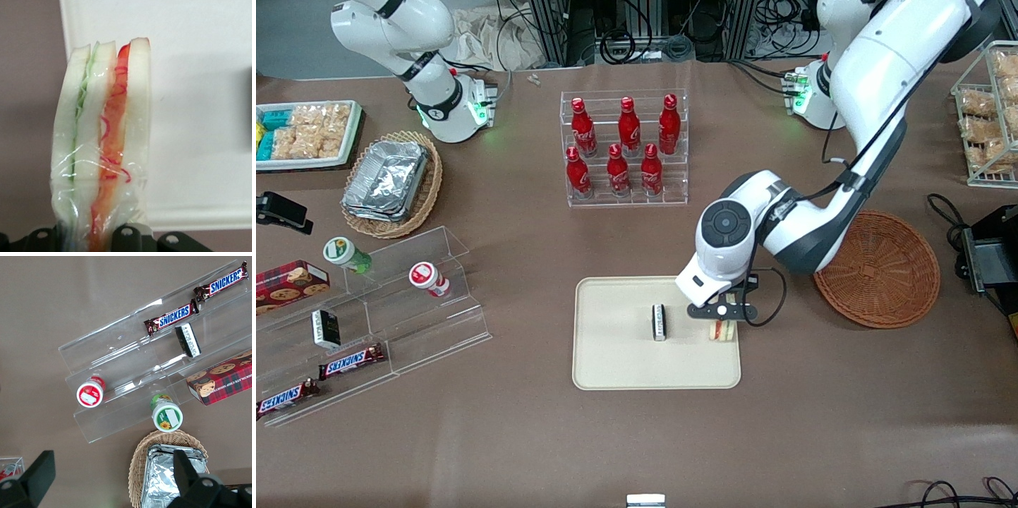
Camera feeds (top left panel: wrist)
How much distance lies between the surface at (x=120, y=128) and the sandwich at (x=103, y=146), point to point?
~0.5 inches
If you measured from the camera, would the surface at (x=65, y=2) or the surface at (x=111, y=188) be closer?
the surface at (x=111, y=188)
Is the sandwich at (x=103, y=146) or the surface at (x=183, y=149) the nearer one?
the sandwich at (x=103, y=146)
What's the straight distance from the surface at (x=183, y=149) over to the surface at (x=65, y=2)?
~6.9 inches
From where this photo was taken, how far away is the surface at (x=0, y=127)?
~11.4 inches
